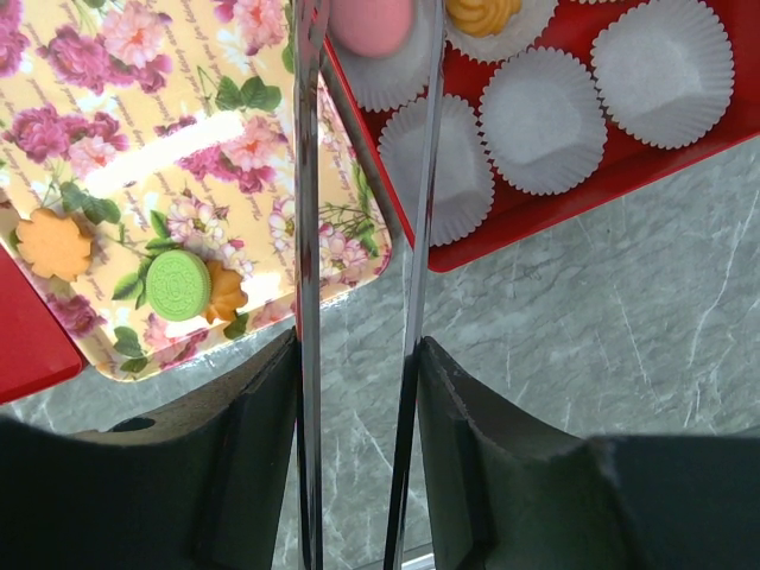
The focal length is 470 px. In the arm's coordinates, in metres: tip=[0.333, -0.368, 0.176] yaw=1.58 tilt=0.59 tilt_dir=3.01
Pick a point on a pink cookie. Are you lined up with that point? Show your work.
Pink cookie: at (373, 29)
Where the gripper would land: (349, 243)
Error right in the picture ≈ 0.014 m
Error up in the picture ≈ 0.121 m
Picture right, in the arm's axes = (cos(yaw), sin(yaw)) = (cos(1.58), sin(1.58)) = (-0.009, 1.000)
Picture up, in the arm's axes = (-sin(yaw), cos(yaw)) = (-1.000, -0.009)
Move = error right × picture right + error up × picture up = 0.014 × (-0.009, 1.000) + 0.121 × (-1.000, -0.009) = (-0.121, 0.013) m
Target = tip + move = (0.333, -0.368) + (-0.121, 0.013) = (0.212, -0.355) m
Length of the move = √((-0.121)² + 0.013²) = 0.122 m
Lined up (within 0.02 m)? 0.122 ≥ 0.02, so no
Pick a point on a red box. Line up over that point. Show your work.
Red box: at (632, 165)
Where the gripper would land: (349, 243)
Error right in the picture ≈ 0.159 m
Error up in the picture ≈ 0.052 m
Picture right, in the arm's axes = (cos(yaw), sin(yaw)) = (cos(1.58), sin(1.58)) = (-0.009, 1.000)
Picture up, in the arm's axes = (-sin(yaw), cos(yaw)) = (-1.000, -0.009)
Move = error right × picture right + error up × picture up = 0.159 × (-0.009, 1.000) + 0.052 × (-1.000, -0.009) = (-0.053, 0.159) m
Target = tip + move = (0.333, -0.368) + (-0.053, 0.159) = (0.280, -0.209) m
Length of the move = √((-0.053)² + 0.159²) = 0.168 m
Lined up already (within 0.02 m)? 0.168 ≥ 0.02, so no
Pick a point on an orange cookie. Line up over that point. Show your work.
Orange cookie: at (54, 246)
Where the gripper would land: (349, 243)
Error right in the picture ≈ -0.175 m
Error up in the picture ≈ 0.004 m
Picture right, in the arm's axes = (cos(yaw), sin(yaw)) = (cos(1.58), sin(1.58)) = (-0.009, 1.000)
Picture up, in the arm's axes = (-sin(yaw), cos(yaw)) = (-1.000, -0.009)
Move = error right × picture right + error up × picture up = -0.175 × (-0.009, 1.000) + 0.004 × (-1.000, -0.009) = (-0.002, -0.175) m
Target = tip + move = (0.333, -0.368) + (-0.002, -0.175) = (0.331, -0.543) m
Length of the move = √((-0.002)² + (-0.175)²) = 0.175 m
Lined up already (within 0.02 m)? 0.175 ≥ 0.02, so no
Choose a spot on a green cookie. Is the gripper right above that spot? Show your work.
Green cookie: at (178, 284)
Where the gripper would land: (349, 243)
Error right in the picture ≈ -0.103 m
Error up in the picture ≈ -0.020 m
Picture right, in the arm's axes = (cos(yaw), sin(yaw)) = (cos(1.58), sin(1.58)) = (-0.009, 1.000)
Picture up, in the arm's axes = (-sin(yaw), cos(yaw)) = (-1.000, -0.009)
Move = error right × picture right + error up × picture up = -0.103 × (-0.009, 1.000) + (-0.020) × (-1.000, -0.009) = (0.021, -0.103) m
Target = tip + move = (0.333, -0.368) + (0.021, -0.103) = (0.354, -0.471) m
Length of the move = √(0.021² + (-0.103)²) = 0.105 m
Lined up (within 0.02 m)? 0.105 ≥ 0.02, so no
